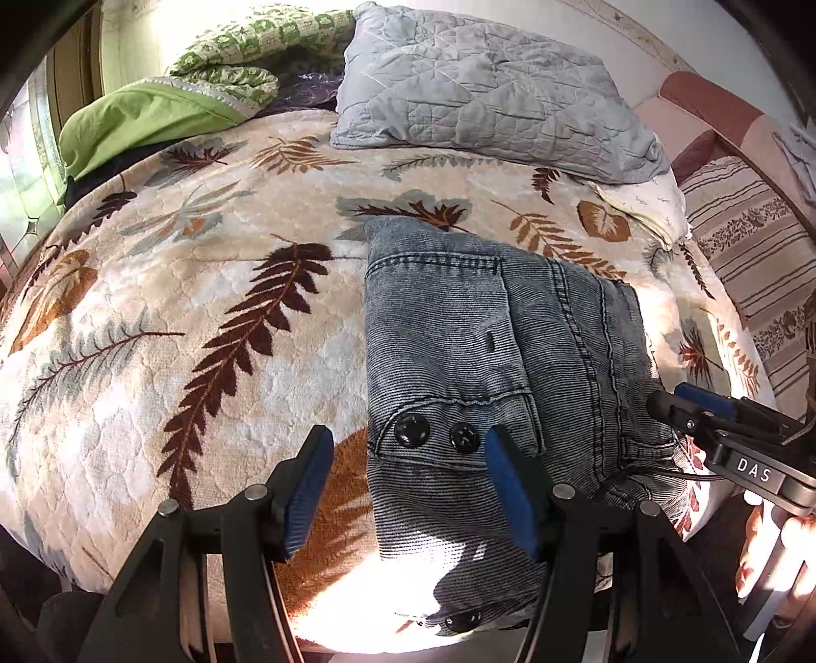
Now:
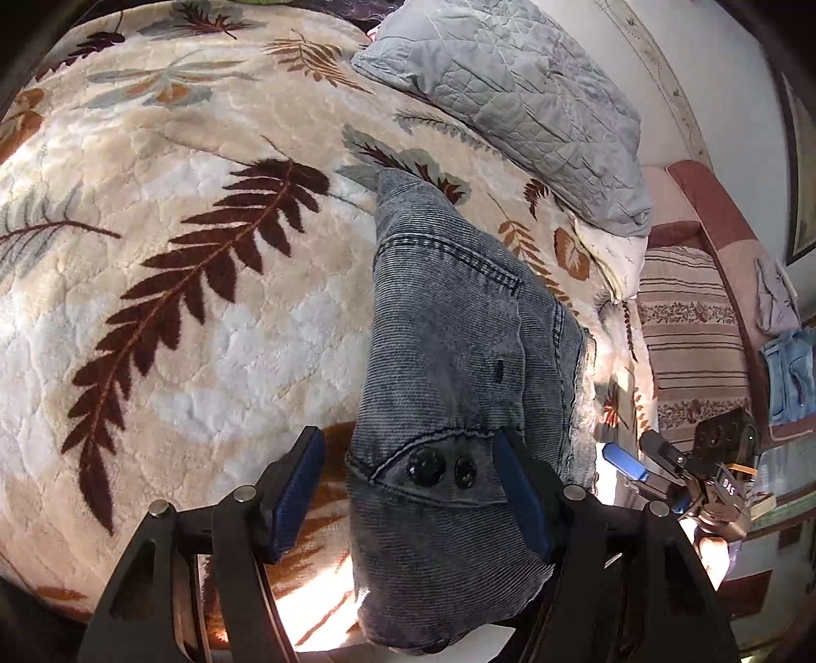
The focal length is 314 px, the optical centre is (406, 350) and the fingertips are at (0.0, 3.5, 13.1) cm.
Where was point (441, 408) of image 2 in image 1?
[421, 381]
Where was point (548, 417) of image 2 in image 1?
[559, 369]
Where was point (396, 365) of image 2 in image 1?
[377, 357]
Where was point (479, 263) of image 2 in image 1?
[447, 259]
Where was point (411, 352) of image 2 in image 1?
[387, 344]
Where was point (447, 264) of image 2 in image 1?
[413, 271]
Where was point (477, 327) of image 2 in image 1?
[460, 311]
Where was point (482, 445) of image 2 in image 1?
[486, 411]
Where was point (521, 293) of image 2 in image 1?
[504, 269]
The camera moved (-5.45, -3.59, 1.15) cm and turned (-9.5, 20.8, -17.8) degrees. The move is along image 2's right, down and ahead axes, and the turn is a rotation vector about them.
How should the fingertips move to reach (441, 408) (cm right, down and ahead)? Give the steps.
Same point in image 1: (421, 381)
Lens distortion: small
Without the rotation = (421, 381) rotated by (9.5, -20.8, 17.8) degrees = (303, 314)
Disparity in x = 303 - 441 = -138 px
Pixels from centre = 303 - 406 = -103 px
Depth = (focal length * move right - pixels from centre * move ahead) / disparity = (314 * (-5.45) - (-103) * 1.15) / (-138) = (-1711.3 - (-118.45)) / (-138) = -1592.85 / (-138) = 11.5 cm
Right of the camera = (x - centre x) * depth / focal length = (441 - 406) * 11.5 / 314 = 1.3 cm
Down from the camera = (y - centre y) * depth / focal length = (408 - 350) * 11.5 / 314 = 2.1 cm
From the fingertips = (right, down, depth) - fingertips = (1.3, 2.1, 11.5) - (0.0, 3.5, 13.1) = (1.3, -1.4, -1.6) cm
If I closed now, would that point be between the fingertips? maybe
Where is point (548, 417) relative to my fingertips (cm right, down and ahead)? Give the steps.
Same point in image 1: (559, 369)
Lens distortion: small
Without the rotation = (559, 369) rotated by (9.5, -20.8, 17.8) degrees = (432, 342)
Disparity in x = 432 - 548 = -116 px
Pixels from centre = 432 - 406 = 26 px
Depth = (focal length * move right - pixels from centre * move ahead) / disparity = (314 * (-5.45) - 26 * 1.15) / (-116) = (-1711.3 - 29.9) / (-116) = -1741.2 / (-116) = 15.0 cm
Right of the camera: about 7.4 cm
Down from the camera: about 3.5 cm
From the fingertips = (right, down, depth) - fingertips = (7.4, 3.5, 15.0) - (0.0, 3.5, 13.1) = (7.4, 0.0, 1.9) cm
If I closed now, would that point be between the fingertips? no
